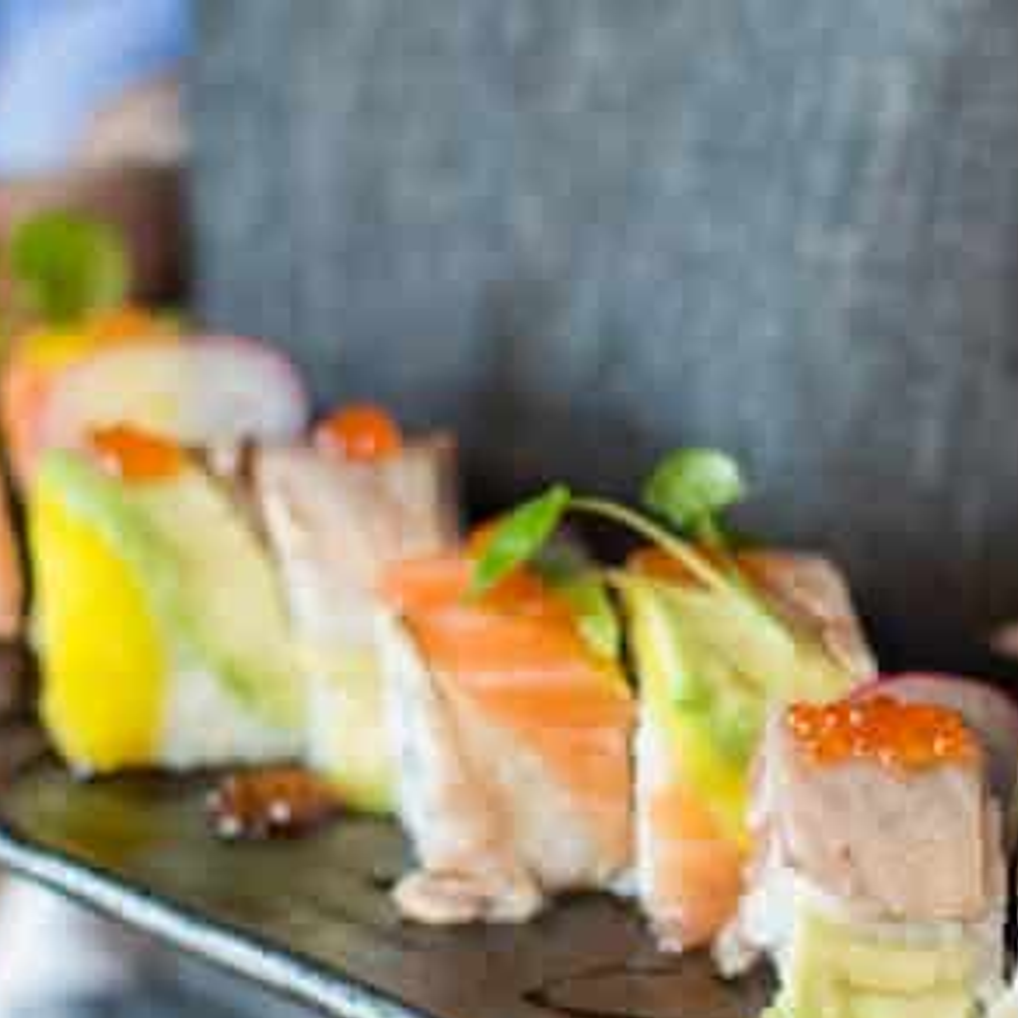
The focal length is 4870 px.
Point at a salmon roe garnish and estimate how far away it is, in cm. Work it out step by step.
Pixel: (883, 732)
Edge pixels: (788, 725), (974, 739)
Span in pixels = √((974 - 788)² + (739 - 725)²) = 187 px
True span ≈ 2.1 cm
Distance from the camera = focal length · true span / span in pixels = 4870 · 2.1 / 187 = 54.7 cm
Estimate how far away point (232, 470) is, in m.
0.667
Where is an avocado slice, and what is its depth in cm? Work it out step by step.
Pixel: (190, 575)
Edge pixels: (78, 453), (302, 722)
Span in pixels = √((302 - 78)² + (722 - 453)²) = 350 px
True span ≈ 4.7 cm
Distance from the camera = focal length · true span / span in pixels = 4870 · 4.7 / 350 = 65.4 cm
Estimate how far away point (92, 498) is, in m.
0.653
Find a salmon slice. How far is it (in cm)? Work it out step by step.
Pixel: (505, 746)
Edge pixels: (467, 557), (529, 911)
Span in pixels = √((529 - 467)² + (911 - 557)²) = 359 px
True span ≈ 4.5 cm
Distance from the camera = focal length · true span / span in pixels = 4870 · 4.5 / 359 = 61.0 cm
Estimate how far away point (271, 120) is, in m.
0.730
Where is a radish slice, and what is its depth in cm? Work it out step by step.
Pixel: (180, 393)
Edge pixels: (50, 397), (299, 390)
Span in pixels = √((299 - 50)² + (397 - 390)²) = 249 px
True span ≈ 3.5 cm
Distance from the camera = focal length · true span / span in pixels = 4870 · 3.5 / 249 = 68.5 cm
